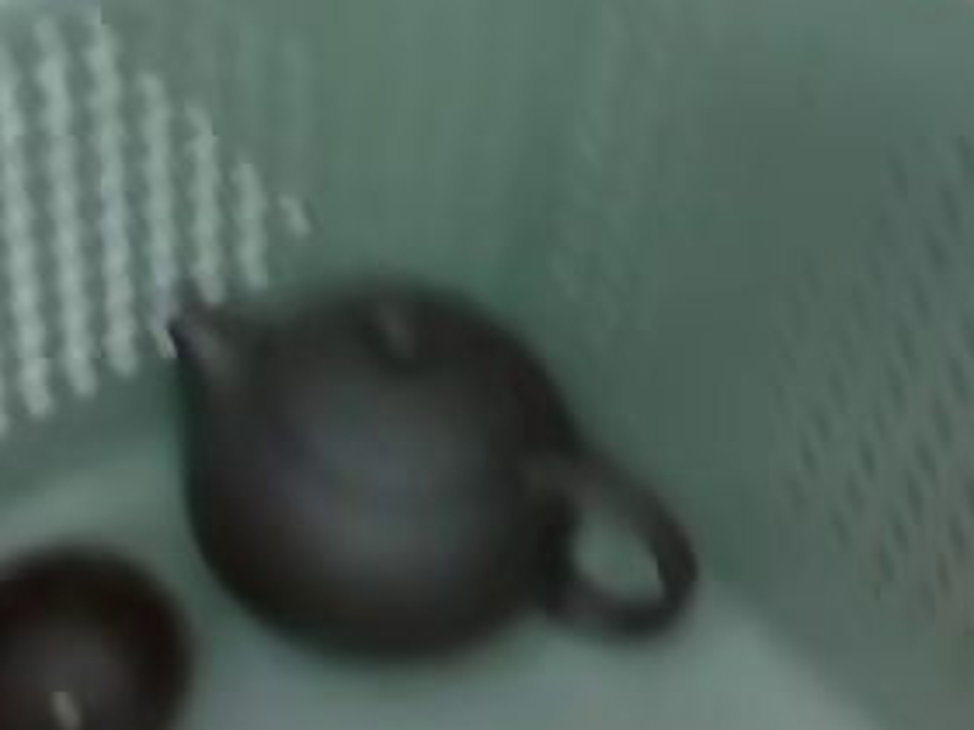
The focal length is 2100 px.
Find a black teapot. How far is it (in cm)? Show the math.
Position in the image: (398, 467)
Opposite edges: (187, 489), (592, 448)
Size in the image = sqrt((592 - 187)^2 + (489 - 448)^2) = 407 px
Real size ≈ 8.4 cm
Depth = focal length * real size / size in the image = 2100 * 8.4 / 407 = 43.3 cm
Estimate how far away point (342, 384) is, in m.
0.416
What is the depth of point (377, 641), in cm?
40.9
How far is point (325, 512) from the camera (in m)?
0.405
